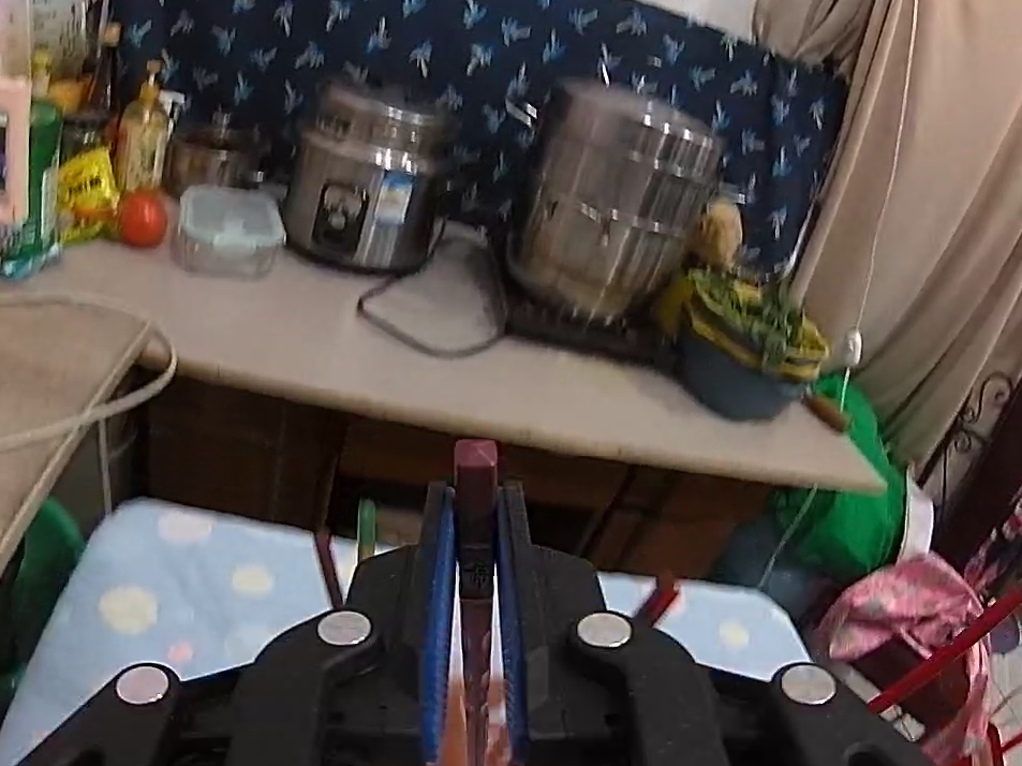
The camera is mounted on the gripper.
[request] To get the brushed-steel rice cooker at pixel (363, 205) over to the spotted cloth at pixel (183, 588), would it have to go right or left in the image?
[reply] Left.
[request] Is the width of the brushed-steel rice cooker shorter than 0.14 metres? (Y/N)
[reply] N.
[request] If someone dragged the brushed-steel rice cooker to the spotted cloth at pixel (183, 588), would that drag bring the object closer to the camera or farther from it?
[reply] Closer.
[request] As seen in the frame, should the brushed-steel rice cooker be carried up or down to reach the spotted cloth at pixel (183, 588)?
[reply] Down.
